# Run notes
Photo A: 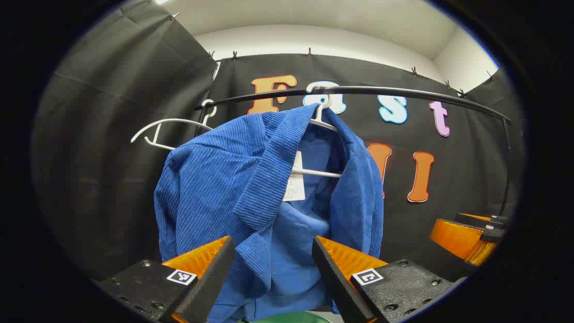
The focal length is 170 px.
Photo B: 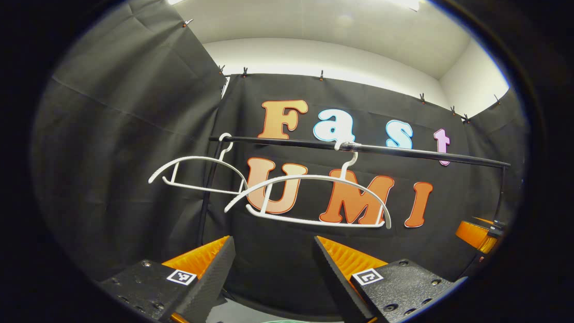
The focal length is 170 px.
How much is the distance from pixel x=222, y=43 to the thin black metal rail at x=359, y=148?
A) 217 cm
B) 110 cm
A)
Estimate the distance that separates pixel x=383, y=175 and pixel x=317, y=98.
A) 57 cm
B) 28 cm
A)
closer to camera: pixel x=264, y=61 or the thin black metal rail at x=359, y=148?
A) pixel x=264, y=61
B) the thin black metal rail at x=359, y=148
B)
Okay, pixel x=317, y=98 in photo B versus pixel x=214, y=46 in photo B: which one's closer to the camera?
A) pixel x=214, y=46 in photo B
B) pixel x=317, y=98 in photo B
B)
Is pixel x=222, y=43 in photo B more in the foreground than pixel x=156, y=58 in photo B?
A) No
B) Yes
A)
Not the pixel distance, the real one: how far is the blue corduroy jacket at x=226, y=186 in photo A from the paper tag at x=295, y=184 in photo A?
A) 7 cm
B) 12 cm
B)
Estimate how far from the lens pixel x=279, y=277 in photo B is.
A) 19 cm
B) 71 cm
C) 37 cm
B)
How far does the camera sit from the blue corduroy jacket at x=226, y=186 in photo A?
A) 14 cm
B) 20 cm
B)
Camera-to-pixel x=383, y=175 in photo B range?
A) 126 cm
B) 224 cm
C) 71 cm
C)
